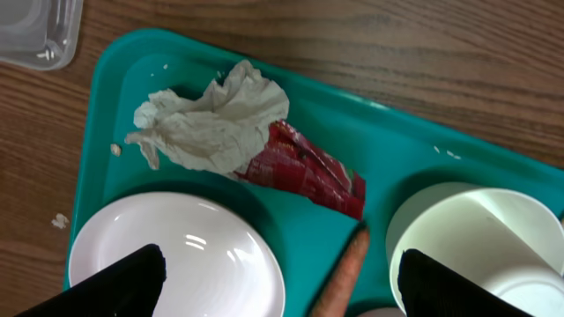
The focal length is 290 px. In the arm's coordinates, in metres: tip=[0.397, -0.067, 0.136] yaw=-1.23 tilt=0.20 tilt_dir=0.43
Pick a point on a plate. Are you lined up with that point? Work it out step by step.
Plate: pixel (224, 282)
Where the gripper would land: (284, 163)
Offset right in the image ≈ -0.053 m
Offset up in the image ≈ -0.116 m
Image right, in the arm's axes = (cos(yaw), sin(yaw)) = (cos(-1.23), sin(-1.23)) = (0.334, -0.942)
Image up, in the arm's axes = (-sin(yaw), cos(yaw)) = (0.942, 0.334)
Move = offset right × image right + offset up × image up = -0.053 × (0.334, -0.942) + (-0.116) × (0.942, 0.334) = (-0.127, 0.011) m
Target = tip + move = (0.397, -0.067) + (-0.127, 0.011) = (0.270, -0.056) m
Distance to move = √((-0.127)² + 0.011²) = 0.127 m
Lined up (within 0.02 m)? 0.127 ≥ 0.02, so no
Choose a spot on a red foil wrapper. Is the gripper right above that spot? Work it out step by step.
Red foil wrapper: pixel (293, 167)
Where the gripper would land: (284, 163)
Offset right in the image ≈ 0.007 m
Offset up in the image ≈ -0.002 m
Image right, in the arm's axes = (cos(yaw), sin(yaw)) = (cos(-1.23), sin(-1.23)) = (0.334, -0.942)
Image up, in the arm's axes = (-sin(yaw), cos(yaw)) = (0.942, 0.334)
Move = offset right × image right + offset up × image up = 0.007 × (0.334, -0.942) + (-0.002) × (0.942, 0.334) = (0.000, -0.007) m
Target = tip + move = (0.397, -0.067) + (0.000, -0.007) = (0.397, -0.074) m
Distance to move = √(0.000² + (-0.007)²) = 0.007 m
Lined up (within 0.02 m)? 0.007 < 0.02, so yes
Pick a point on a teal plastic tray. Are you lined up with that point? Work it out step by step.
Teal plastic tray: pixel (406, 153)
Where the gripper would land: (284, 163)
Offset right in the image ≈ 0.096 m
Offset up in the image ≈ 0.005 m
Image right, in the arm's axes = (cos(yaw), sin(yaw)) = (cos(-1.23), sin(-1.23)) = (0.334, -0.942)
Image up, in the arm's axes = (-sin(yaw), cos(yaw)) = (0.942, 0.334)
Move = offset right × image right + offset up × image up = 0.096 × (0.334, -0.942) + 0.005 × (0.942, 0.334) = (0.037, -0.089) m
Target = tip + move = (0.397, -0.067) + (0.037, -0.089) = (0.434, -0.156) m
Distance to move = √(0.037² + (-0.089)²) = 0.096 m
Lined up (within 0.02 m)? 0.096 ≥ 0.02, so no
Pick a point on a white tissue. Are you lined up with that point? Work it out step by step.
White tissue: pixel (208, 131)
Where the gripper would land: (284, 163)
Offset right in the image ≈ -0.048 m
Offset up in the image ≈ 0.028 m
Image right, in the arm's axes = (cos(yaw), sin(yaw)) = (cos(-1.23), sin(-1.23)) = (0.334, -0.942)
Image up, in the arm's axes = (-sin(yaw), cos(yaw)) = (0.942, 0.334)
Move = offset right × image right + offset up × image up = -0.048 × (0.334, -0.942) + 0.028 × (0.942, 0.334) = (0.010, 0.055) m
Target = tip + move = (0.397, -0.067) + (0.010, 0.055) = (0.407, -0.012) m
Distance to move = √(0.010² + 0.055²) = 0.056 m
Lined up (within 0.02 m)? 0.056 ≥ 0.02, so no
